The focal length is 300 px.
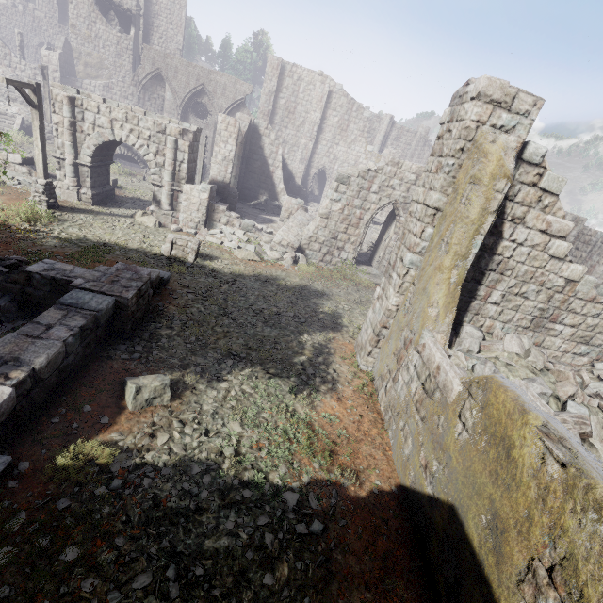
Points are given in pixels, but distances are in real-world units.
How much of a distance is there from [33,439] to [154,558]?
2635 millimetres

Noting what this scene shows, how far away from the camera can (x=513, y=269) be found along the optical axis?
777cm

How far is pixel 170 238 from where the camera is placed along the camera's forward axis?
12570 millimetres

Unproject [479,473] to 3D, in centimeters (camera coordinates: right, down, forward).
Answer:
(233, 225, 395)

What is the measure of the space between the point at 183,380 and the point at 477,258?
25.1 feet

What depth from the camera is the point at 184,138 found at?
48.1 ft

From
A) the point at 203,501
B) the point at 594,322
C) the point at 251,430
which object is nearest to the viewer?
the point at 203,501

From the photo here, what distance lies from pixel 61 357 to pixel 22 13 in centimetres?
5299

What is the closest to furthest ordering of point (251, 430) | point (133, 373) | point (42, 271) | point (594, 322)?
point (251, 430) → point (133, 373) → point (42, 271) → point (594, 322)

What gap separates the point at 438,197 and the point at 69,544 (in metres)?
8.47

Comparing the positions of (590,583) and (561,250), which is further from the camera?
(561,250)

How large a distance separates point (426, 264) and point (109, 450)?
7.10 m

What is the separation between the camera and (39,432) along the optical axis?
15.5 feet

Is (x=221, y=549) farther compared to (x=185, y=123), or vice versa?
(x=185, y=123)

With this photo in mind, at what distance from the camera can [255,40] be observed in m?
60.5

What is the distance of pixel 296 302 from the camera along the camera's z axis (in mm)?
11789

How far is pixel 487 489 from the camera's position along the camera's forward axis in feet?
12.3

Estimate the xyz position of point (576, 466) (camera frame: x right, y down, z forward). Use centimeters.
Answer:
(279, 168, 307)

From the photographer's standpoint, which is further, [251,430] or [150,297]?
[150,297]

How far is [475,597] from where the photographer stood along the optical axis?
3.54m

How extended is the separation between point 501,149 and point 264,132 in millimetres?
21145

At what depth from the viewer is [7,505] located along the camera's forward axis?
3828 millimetres

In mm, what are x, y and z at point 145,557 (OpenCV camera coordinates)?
(-1949, 3197, 3768)
